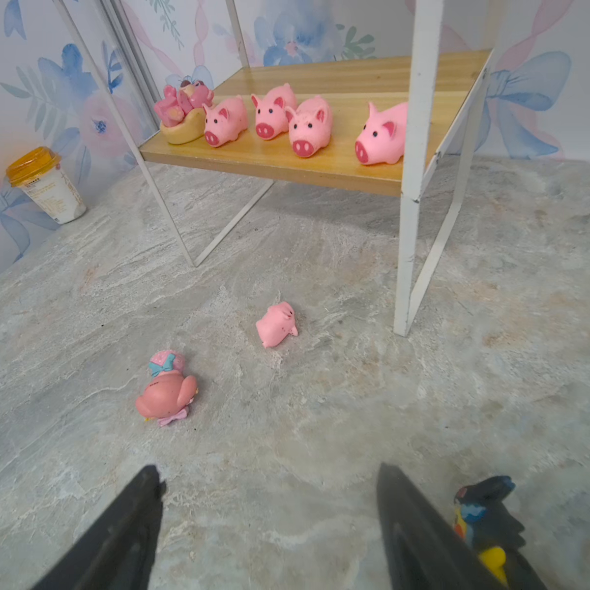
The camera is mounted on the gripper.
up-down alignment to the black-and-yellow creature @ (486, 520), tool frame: 10.4 centimeters down
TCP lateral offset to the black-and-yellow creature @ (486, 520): 12.1 centimeters right
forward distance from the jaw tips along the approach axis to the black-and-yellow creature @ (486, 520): 5.4 centimeters
